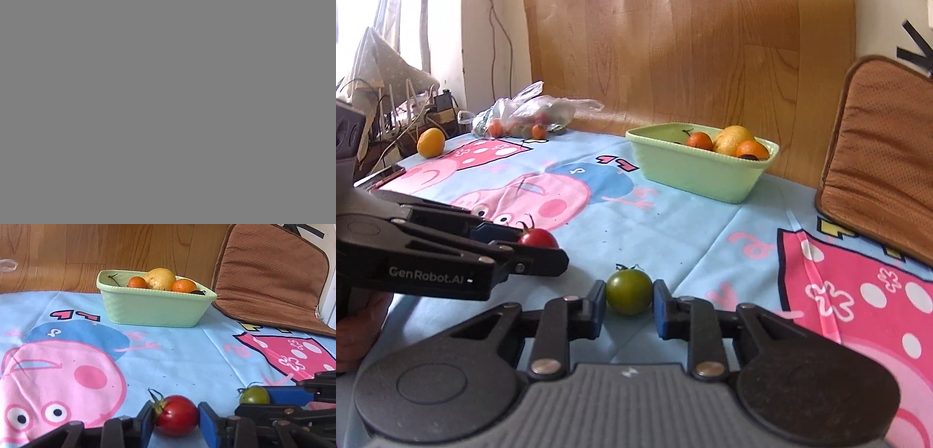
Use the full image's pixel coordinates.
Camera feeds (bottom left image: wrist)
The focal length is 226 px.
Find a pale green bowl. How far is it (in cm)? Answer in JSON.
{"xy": [156, 311], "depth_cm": 28.9}
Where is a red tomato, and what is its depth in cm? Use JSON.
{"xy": [177, 415], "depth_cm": 13.7}
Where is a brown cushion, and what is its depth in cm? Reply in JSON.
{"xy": [270, 275], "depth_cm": 50.8}
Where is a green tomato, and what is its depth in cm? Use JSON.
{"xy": [255, 396], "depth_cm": 17.6}
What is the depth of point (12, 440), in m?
0.111
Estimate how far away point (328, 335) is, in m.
0.440
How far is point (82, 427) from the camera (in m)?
0.089
